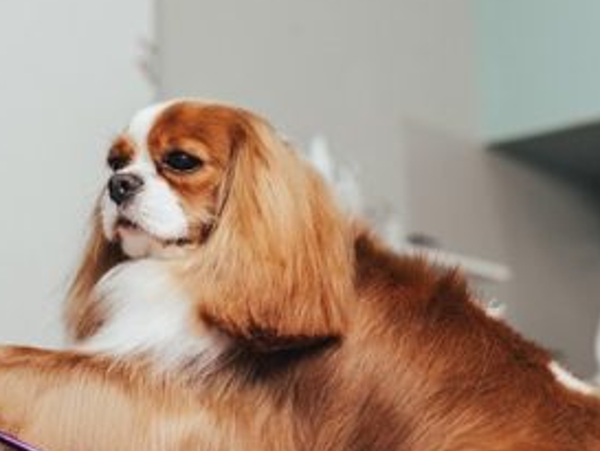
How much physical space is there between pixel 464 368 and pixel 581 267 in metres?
3.37

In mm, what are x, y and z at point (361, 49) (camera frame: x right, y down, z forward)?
(177, -503, 3509)

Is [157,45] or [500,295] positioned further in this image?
[500,295]

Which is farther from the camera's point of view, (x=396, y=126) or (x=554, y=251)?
(x=554, y=251)

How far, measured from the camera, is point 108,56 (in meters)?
2.66

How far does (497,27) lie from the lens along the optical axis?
4.08 m

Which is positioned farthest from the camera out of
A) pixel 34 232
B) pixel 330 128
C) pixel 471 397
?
pixel 330 128

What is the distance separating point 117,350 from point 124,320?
0.05 meters

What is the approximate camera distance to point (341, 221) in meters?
1.27

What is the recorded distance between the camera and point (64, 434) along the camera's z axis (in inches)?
42.7

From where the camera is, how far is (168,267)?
4.02 feet

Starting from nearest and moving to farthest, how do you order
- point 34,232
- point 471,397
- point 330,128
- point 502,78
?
point 471,397 < point 34,232 < point 330,128 < point 502,78

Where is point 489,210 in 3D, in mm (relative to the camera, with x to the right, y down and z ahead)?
(617, -50, 3959)

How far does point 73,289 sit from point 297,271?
13.2 inches

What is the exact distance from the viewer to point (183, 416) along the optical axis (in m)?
1.12

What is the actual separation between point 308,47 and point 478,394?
226 centimetres

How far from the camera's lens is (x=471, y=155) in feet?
12.9

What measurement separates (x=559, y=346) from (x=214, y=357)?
10.3 feet

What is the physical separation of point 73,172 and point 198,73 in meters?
0.52

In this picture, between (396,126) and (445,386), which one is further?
(396,126)

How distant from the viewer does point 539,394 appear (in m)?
1.15

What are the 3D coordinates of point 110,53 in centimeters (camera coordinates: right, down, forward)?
(-41, -37, 266)

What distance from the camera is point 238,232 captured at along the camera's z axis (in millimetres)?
1210
